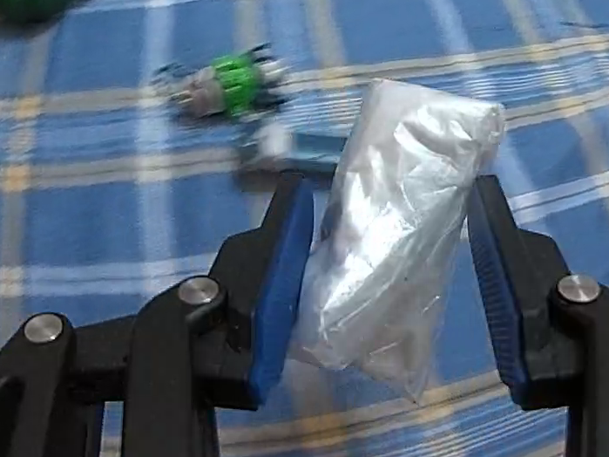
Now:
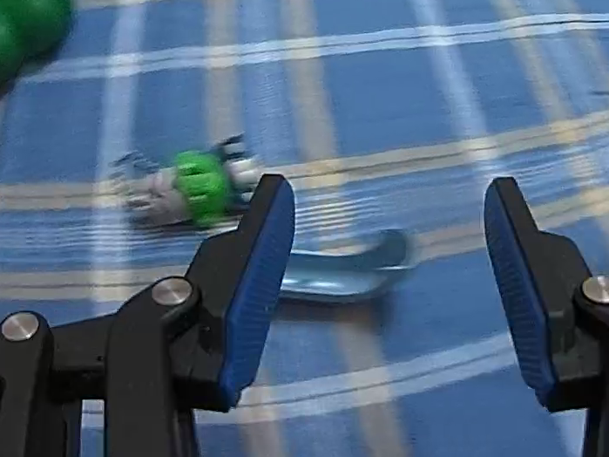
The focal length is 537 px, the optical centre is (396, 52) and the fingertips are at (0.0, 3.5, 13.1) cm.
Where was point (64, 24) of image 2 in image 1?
out of view
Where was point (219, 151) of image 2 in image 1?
[249, 55]
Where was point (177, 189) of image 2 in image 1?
[216, 80]
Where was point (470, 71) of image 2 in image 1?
[457, 4]
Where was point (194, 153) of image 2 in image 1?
[229, 57]
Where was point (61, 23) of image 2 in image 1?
out of view
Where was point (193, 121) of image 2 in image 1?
[225, 38]
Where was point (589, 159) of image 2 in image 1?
[560, 74]
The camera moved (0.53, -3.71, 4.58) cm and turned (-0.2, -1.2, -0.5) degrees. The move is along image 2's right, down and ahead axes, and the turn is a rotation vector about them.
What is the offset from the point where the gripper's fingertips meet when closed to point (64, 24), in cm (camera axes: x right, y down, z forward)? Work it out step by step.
Same point in image 1: out of view, so can't triangulate
Depth ≈ 22.3 cm
Right of the camera ≈ -16.0 cm
Down from the camera ≈ -1.3 cm
From the fingertips = (right, down, depth) - fingertips = (-16.0, -1.3, 22.3) - (0.0, 3.5, 13.1) = (-16.0, -4.8, 9.2) cm
Between the fingers? no
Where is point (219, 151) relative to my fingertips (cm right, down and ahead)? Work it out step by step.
Same point in image 1: (249, 55)
Lens distortion: small
With the camera's turn undone = (249, 55) rotated by (0.2, 1.2, 0.5) degrees = (261, 52)
Parallax in y = 52 - 151 = -99 px
Pixels from centre = 52 - 52 = 0 px
Depth = (focal length × move down - pixels from centre × move ahead) / parallax = (537 × (-3.71) - 0 × 4.58) / (-99) = (-1992.27 - 0) / (-99) = -1992.27 / (-99) = 20.1 cm
Right of the camera ≈ -7.0 cm
Down from the camera ≈ 3.9 cm
From the fingertips = (right, down, depth) - fingertips = (-7.0, 3.9, 20.1) - (0.0, 3.5, 13.1) = (-7.0, 0.4, 7.0) cm
Between the fingers? no
